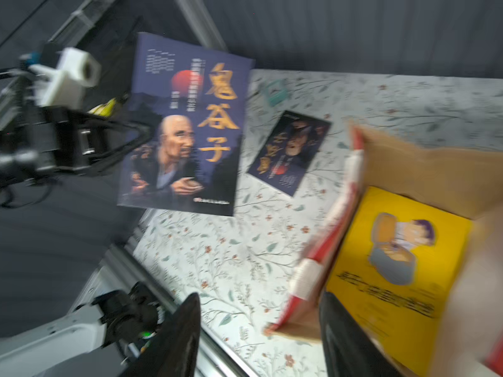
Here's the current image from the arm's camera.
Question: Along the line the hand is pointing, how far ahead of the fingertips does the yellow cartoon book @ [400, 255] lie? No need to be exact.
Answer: about 19 cm

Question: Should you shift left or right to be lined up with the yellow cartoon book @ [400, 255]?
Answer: right

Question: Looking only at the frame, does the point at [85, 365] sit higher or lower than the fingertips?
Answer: lower

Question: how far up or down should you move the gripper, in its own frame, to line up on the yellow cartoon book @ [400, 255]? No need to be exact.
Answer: down 15 cm

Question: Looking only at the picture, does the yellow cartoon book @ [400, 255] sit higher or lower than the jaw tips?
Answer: higher

